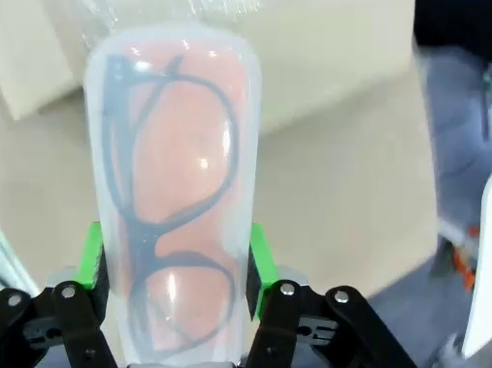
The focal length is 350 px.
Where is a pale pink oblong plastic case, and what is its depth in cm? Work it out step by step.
Pixel: (173, 158)
Edge pixels: (97, 195), (253, 195)
Apparent size = 253 − 97 = 156 px
True size ≈ 5.7 cm
Distance = focal length × true size / apparent size = 350 × 5.7 / 156 = 12.8 cm
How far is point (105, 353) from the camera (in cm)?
7.7
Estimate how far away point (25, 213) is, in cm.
40.2
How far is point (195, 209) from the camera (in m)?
0.12
